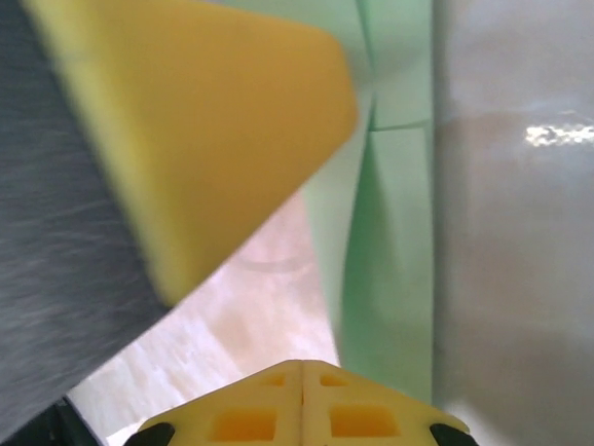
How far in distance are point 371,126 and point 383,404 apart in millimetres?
57

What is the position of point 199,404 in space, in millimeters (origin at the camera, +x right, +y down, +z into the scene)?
(-17, 31, 70)

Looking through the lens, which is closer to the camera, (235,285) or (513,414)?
(513,414)

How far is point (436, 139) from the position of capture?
0.08 metres

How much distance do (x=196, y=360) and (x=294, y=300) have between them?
0.08m

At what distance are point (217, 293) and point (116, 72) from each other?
122 millimetres

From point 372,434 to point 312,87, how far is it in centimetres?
6.3

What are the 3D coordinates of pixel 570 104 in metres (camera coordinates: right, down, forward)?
(0.046, -0.020, 0.067)

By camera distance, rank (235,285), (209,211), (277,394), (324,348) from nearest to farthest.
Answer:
1. (209,211)
2. (277,394)
3. (324,348)
4. (235,285)

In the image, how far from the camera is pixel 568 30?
2.59 inches

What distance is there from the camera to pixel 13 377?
3.9 centimetres

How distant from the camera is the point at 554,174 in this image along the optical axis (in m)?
0.07

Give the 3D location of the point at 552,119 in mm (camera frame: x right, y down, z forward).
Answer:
(44, -18, 69)

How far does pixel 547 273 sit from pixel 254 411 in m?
0.06

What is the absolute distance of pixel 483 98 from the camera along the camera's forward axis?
77 millimetres

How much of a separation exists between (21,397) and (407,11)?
0.09 m

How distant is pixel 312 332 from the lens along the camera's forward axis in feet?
0.40

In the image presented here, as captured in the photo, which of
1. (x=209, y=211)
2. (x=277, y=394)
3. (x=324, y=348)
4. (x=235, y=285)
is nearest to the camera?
(x=209, y=211)

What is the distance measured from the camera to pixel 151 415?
0.23 metres

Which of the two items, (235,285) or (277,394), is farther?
(235,285)

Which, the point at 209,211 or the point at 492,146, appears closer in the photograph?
the point at 209,211

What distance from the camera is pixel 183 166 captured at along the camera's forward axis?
1.89 inches

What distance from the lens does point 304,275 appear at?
119 mm
